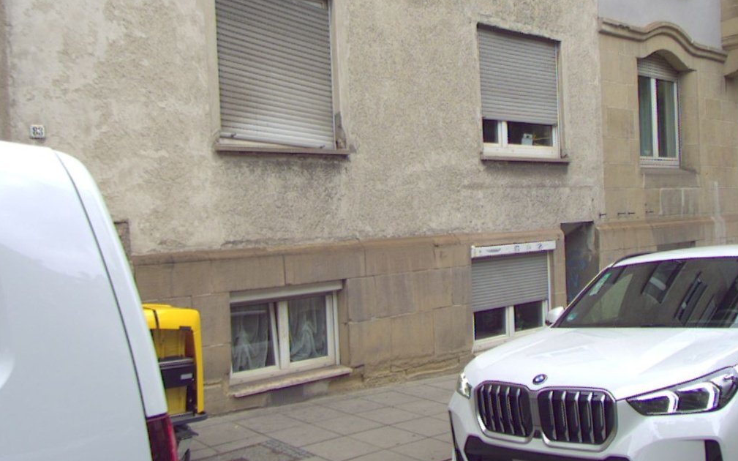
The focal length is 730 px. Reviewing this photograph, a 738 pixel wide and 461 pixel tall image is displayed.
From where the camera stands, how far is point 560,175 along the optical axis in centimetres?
1050

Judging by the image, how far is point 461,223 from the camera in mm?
9117

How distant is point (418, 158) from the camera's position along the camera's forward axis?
340 inches

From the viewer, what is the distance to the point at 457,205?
9.07 metres

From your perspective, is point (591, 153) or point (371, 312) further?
point (591, 153)

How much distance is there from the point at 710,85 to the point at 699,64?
0.47 metres

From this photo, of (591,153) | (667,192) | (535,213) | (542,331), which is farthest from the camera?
(667,192)

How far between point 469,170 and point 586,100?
9.47ft

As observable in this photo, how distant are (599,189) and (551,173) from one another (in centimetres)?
124

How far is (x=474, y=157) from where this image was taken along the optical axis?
366 inches

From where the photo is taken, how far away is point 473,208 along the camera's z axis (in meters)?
9.26

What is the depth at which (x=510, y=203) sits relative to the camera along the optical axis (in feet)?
32.0

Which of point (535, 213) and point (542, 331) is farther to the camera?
point (535, 213)

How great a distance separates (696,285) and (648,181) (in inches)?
266

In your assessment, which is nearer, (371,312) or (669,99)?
(371,312)

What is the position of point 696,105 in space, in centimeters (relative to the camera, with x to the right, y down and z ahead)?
(599, -219, 1349)

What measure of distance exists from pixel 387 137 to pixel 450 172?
1102 mm

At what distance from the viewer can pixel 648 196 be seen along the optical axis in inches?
480

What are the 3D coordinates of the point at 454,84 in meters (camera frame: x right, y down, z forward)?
(1.08, -1.74, 9.06)

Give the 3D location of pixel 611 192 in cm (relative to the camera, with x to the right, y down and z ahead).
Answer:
(380, -56, 1147)

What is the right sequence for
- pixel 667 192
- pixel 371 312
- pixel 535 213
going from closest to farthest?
pixel 371 312
pixel 535 213
pixel 667 192

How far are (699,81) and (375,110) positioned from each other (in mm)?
8067

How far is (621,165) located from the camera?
11650 millimetres
